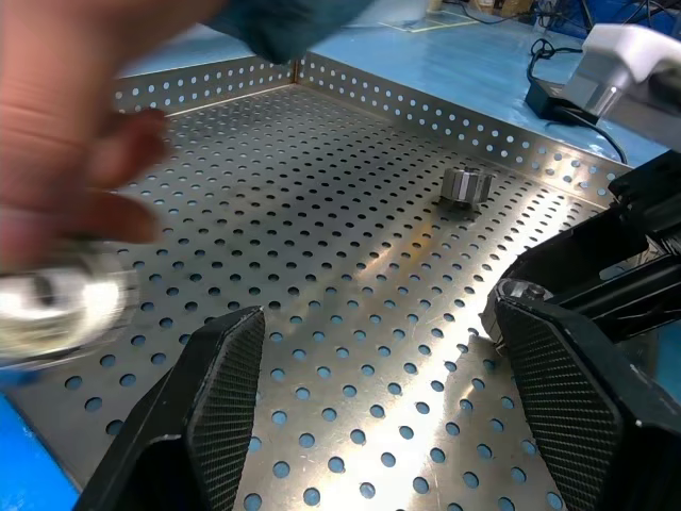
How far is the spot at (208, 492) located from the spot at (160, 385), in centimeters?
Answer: roughly 1.9 cm
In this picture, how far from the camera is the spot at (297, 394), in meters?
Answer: 0.186 m or so.
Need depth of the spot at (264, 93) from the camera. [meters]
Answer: Roughly 0.465 m.
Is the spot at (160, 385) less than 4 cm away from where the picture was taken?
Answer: no
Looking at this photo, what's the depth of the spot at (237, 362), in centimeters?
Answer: Roughly 8.5 cm.
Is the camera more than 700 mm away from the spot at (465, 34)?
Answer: yes
